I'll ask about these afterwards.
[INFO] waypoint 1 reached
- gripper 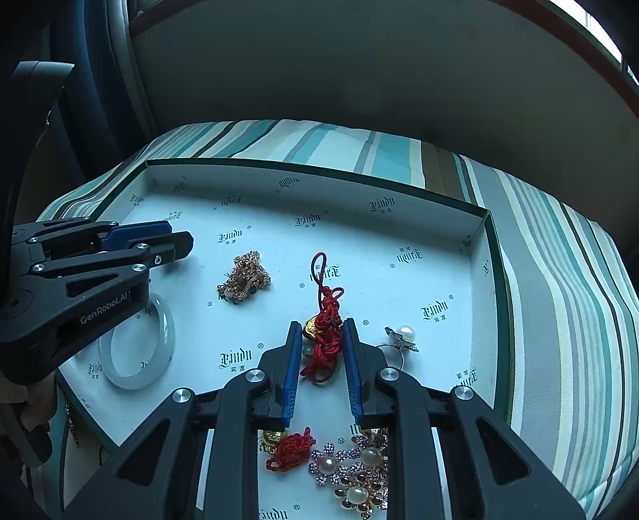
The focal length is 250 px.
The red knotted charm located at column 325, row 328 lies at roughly 12 cm from the camera.
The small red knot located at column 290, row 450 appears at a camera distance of 9 cm.
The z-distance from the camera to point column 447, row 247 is 16 cm.
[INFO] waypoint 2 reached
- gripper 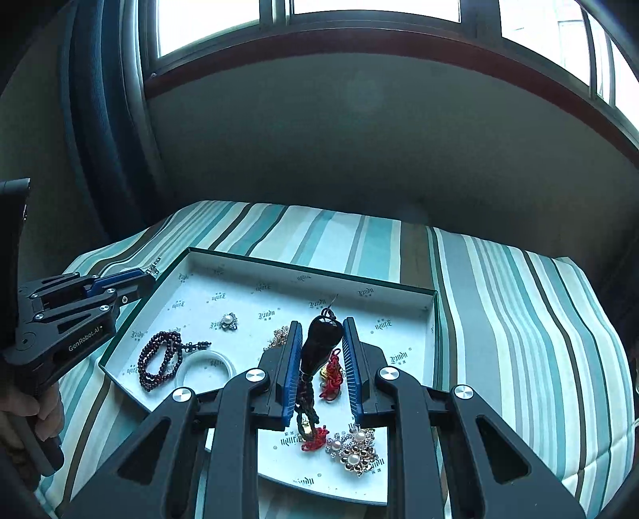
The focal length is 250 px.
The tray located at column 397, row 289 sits 26 cm from the camera.
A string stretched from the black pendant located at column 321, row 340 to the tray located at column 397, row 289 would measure 16 cm.
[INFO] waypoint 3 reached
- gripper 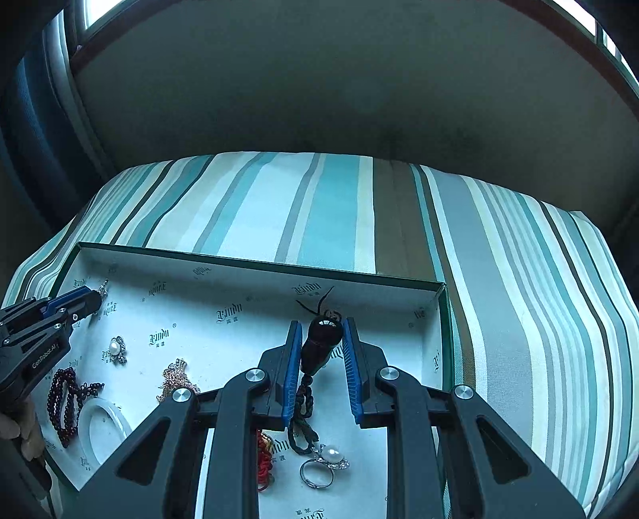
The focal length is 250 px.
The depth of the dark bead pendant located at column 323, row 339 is 12 cm.
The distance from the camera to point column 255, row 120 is 46 cm.
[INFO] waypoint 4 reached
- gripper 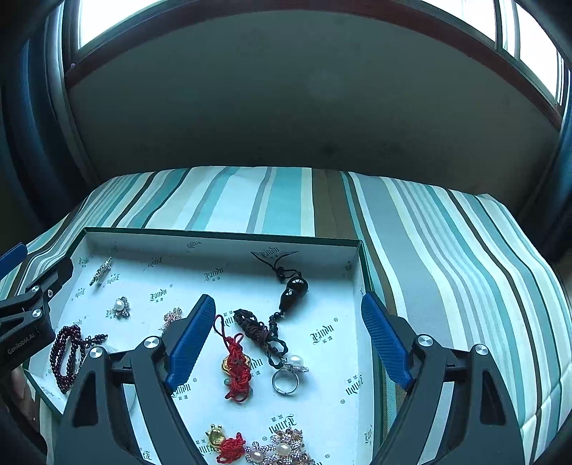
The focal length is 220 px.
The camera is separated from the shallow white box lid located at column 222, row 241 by 19 cm.
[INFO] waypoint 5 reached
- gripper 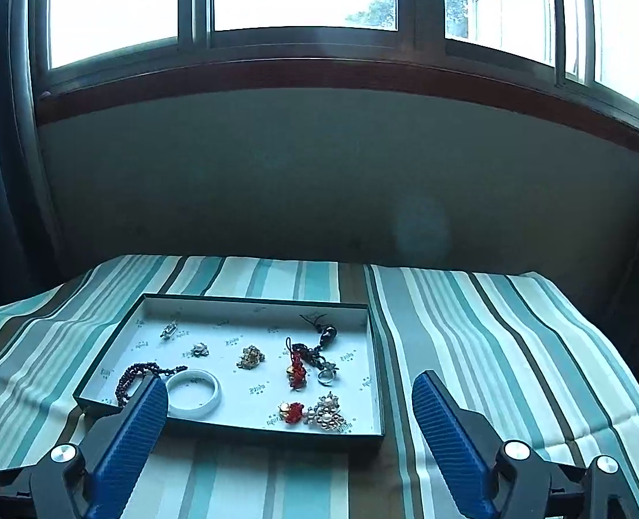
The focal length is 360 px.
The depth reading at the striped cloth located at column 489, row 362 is 42 cm.
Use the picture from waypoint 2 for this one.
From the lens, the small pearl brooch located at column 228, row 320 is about 26 cm away.
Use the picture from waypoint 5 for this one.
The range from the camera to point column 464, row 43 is 80 cm.
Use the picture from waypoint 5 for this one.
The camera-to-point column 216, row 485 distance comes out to 27 cm.
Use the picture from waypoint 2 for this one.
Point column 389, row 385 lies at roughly 7 cm from the camera.
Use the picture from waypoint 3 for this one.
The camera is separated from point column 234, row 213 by 21 cm.
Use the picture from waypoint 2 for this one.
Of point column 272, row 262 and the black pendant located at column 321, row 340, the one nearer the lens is the black pendant located at column 321, row 340.
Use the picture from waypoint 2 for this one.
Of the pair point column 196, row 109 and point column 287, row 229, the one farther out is point column 196, row 109.
